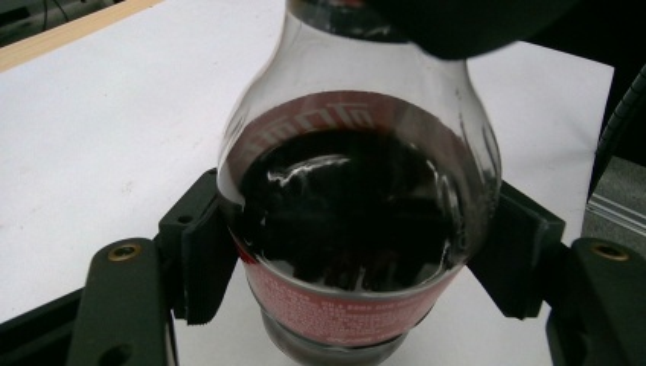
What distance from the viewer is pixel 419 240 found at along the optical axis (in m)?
0.065

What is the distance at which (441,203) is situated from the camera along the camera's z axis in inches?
2.54

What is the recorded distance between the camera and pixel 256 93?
7.2cm

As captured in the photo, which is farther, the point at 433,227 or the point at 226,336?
the point at 226,336

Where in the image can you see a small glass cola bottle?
(358, 221)

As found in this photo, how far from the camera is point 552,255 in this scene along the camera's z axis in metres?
0.074

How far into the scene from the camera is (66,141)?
0.837 ft

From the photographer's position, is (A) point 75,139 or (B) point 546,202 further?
(A) point 75,139

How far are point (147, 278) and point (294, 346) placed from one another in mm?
55

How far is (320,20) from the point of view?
0.056 meters

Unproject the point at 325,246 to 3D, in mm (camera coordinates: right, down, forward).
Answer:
(0, 12, 65)

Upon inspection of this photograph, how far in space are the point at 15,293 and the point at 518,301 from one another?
242 mm

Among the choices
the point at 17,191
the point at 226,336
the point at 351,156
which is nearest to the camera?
the point at 351,156

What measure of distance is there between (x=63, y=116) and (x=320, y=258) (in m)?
0.308

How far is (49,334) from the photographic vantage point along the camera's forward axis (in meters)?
0.060

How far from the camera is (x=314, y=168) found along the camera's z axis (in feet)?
0.210

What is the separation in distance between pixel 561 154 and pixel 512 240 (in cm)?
23.3

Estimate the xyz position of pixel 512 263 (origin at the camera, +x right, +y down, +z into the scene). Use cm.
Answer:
(4.5, 1.9, 7.8)
